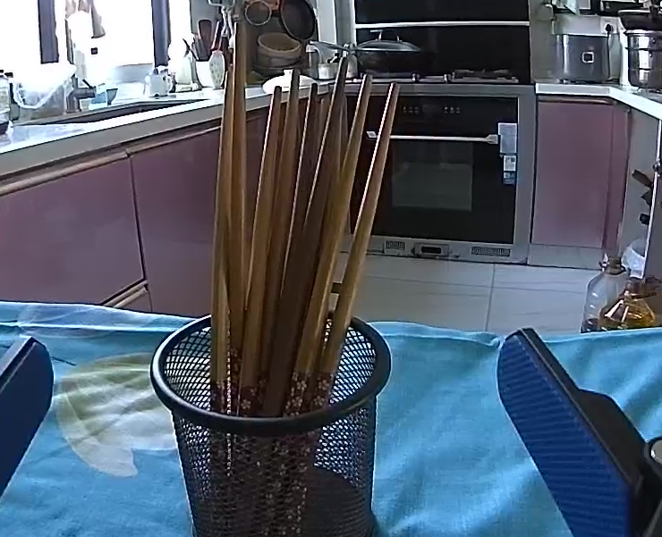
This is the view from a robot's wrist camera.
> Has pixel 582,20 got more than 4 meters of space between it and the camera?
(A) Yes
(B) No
(B)
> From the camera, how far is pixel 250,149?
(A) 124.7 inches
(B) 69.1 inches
(B)
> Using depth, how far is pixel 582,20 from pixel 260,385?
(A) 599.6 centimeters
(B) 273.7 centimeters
(B)
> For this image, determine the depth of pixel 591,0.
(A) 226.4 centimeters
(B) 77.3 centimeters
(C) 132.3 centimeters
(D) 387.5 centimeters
(A)
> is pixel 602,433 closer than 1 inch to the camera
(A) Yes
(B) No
(B)
